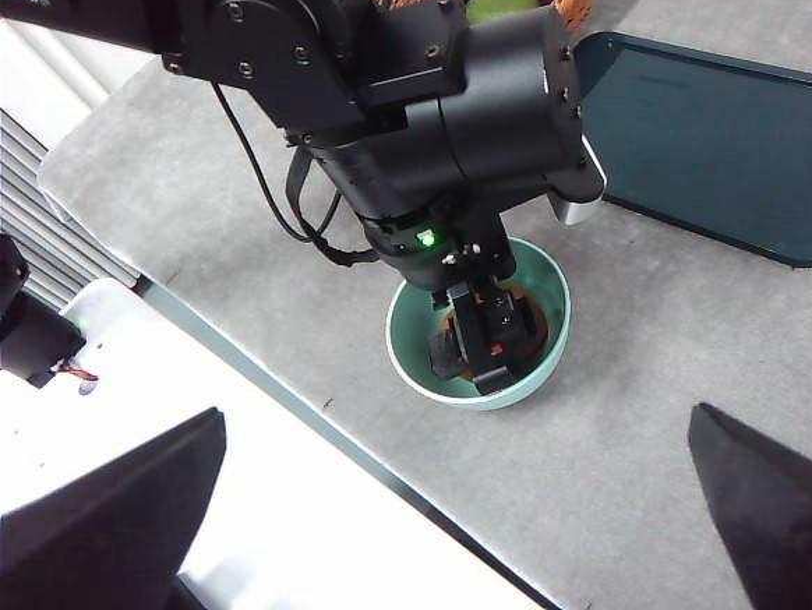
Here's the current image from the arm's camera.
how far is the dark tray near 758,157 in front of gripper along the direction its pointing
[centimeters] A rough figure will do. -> 35 centimeters
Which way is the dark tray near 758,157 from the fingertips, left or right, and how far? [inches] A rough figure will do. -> 9 inches to the right
